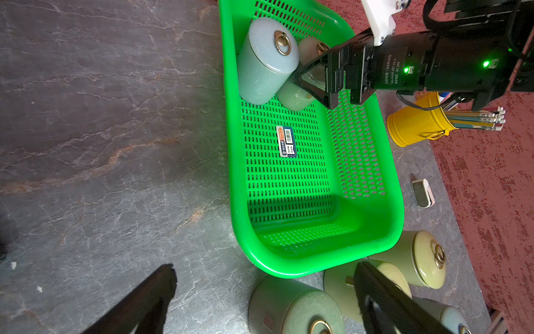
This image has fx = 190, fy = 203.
Under 0.6 m from my fingertips to the greenish canister seen at (293,96)? (yes/no)
yes
What is the current distance between the fingertips and the green basket seen at (231,145)?
around 0.113 m
